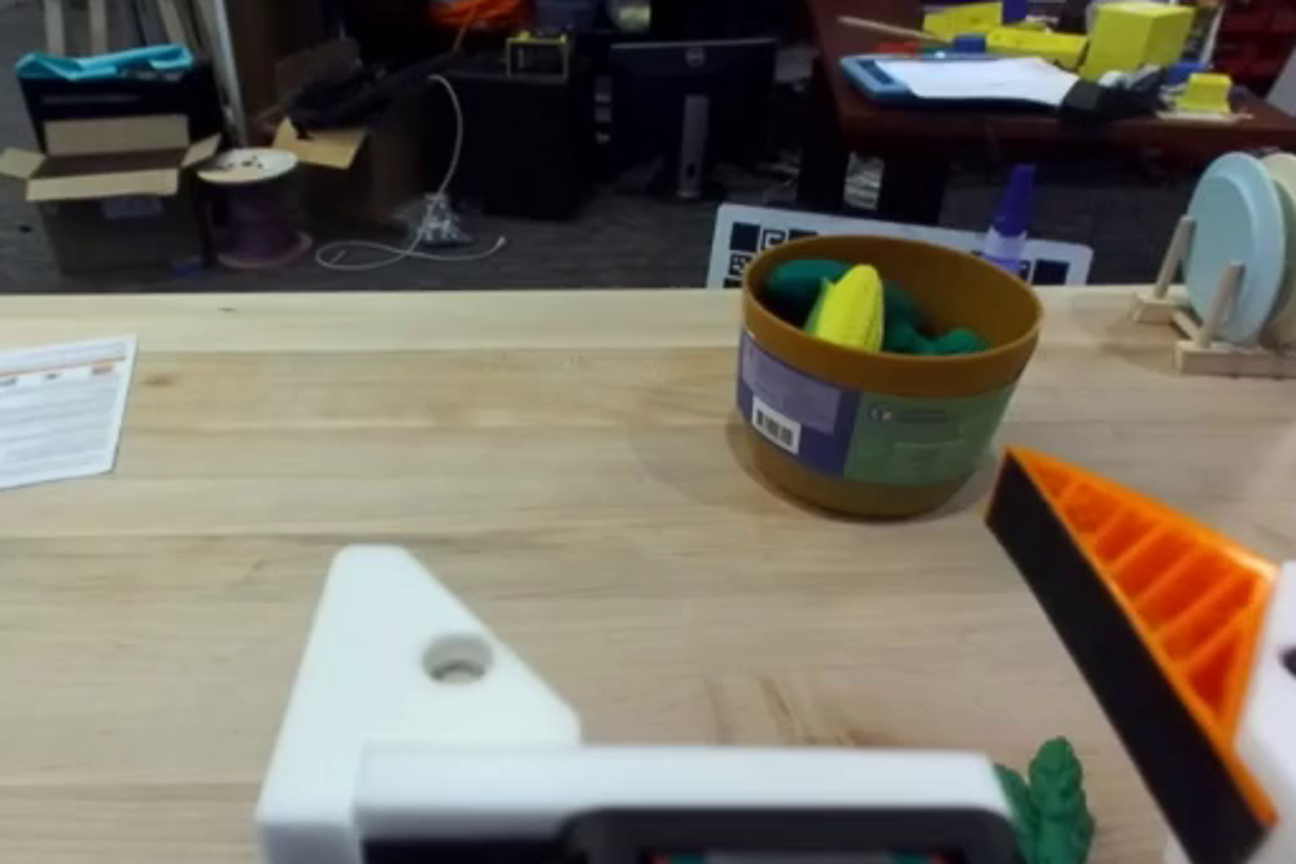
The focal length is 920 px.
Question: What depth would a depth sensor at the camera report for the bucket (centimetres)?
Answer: 41.6

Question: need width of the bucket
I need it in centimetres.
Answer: 12.3

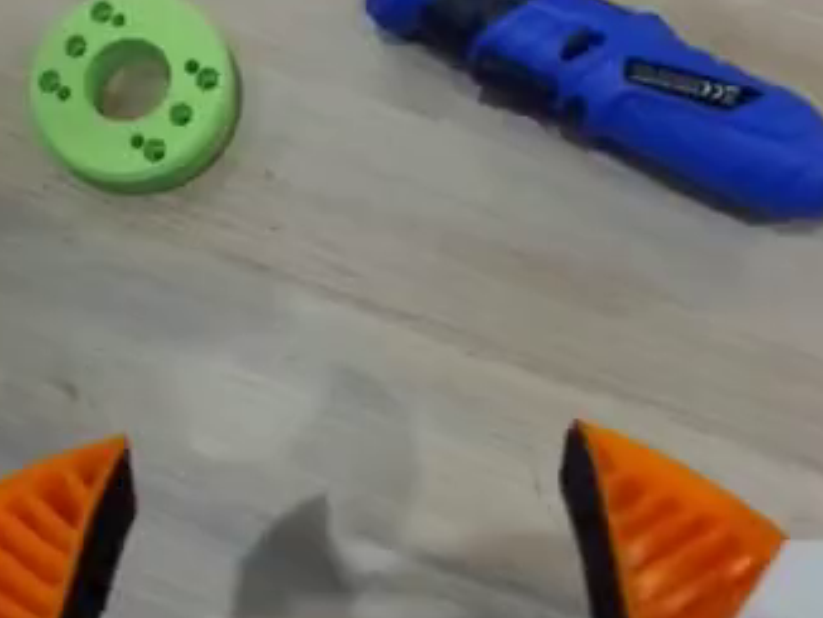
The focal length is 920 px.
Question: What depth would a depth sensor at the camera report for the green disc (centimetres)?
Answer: 39.5

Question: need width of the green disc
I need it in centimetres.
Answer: 9.1

